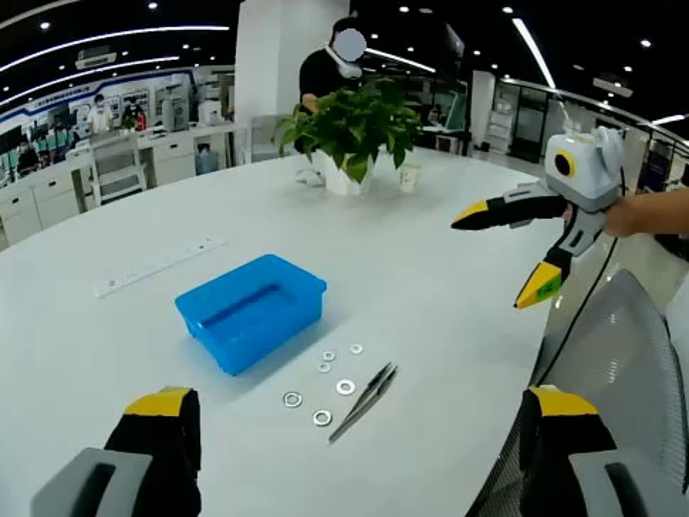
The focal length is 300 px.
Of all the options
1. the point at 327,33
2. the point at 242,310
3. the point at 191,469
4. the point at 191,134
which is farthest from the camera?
the point at 327,33

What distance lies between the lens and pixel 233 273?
15.62 inches

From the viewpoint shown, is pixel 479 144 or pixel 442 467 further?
pixel 479 144

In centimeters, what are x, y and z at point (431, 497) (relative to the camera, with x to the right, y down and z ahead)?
(7.2, 20.8, 19.1)

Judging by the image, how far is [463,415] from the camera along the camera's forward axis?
0.878 ft

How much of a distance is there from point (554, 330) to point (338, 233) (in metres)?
0.457

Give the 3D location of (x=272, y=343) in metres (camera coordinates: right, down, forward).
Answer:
(-0.086, 0.099, 0.337)

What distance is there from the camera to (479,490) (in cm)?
19.0

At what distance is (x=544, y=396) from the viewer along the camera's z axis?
0.260ft

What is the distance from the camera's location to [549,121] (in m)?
4.853

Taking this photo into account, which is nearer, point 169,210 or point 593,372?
point 593,372

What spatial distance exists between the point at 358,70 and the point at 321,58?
0.220 m

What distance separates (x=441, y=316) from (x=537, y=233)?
1.724 feet

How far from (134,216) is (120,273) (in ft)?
1.060

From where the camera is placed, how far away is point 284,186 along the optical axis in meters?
0.921

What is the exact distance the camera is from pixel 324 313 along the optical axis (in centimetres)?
41.2

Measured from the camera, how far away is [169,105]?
8.507 ft

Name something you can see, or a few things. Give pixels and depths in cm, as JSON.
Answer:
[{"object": "washers", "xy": [347, 387], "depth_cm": 30.5}]
